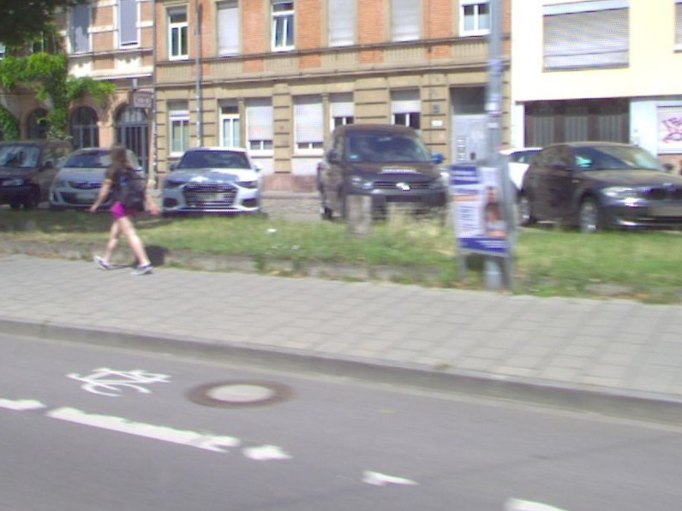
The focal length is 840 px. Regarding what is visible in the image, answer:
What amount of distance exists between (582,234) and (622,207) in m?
1.94

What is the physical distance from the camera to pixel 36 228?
1439 cm

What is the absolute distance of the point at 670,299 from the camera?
26.3ft

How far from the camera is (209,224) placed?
14.0 metres

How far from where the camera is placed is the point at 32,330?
8073 millimetres

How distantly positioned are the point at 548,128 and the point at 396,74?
5.16 meters

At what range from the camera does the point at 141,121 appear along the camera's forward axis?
32.9 m

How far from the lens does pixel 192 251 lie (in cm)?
1098

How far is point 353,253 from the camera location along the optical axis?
9857mm

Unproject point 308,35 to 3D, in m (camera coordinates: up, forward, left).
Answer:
(7.37, 28.69, 1.13)

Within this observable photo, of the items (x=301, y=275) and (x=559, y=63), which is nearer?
(x=301, y=275)

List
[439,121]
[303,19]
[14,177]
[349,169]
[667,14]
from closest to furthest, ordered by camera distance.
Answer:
[349,169] < [14,177] < [667,14] < [439,121] < [303,19]

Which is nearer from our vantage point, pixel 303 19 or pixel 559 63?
pixel 559 63

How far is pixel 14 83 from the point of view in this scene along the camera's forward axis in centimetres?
3399

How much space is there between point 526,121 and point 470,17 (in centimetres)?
366

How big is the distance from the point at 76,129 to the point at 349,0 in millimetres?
13816

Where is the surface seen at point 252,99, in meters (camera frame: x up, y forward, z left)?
(5.48, 30.31, 3.27)

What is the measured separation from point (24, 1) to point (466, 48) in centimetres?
1570

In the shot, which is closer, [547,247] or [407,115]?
[547,247]

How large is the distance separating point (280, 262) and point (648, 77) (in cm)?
1745

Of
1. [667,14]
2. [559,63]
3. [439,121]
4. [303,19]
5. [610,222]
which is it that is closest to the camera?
[610,222]

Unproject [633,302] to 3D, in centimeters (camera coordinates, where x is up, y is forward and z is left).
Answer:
(-41, 810, -272)

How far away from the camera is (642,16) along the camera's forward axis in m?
23.8
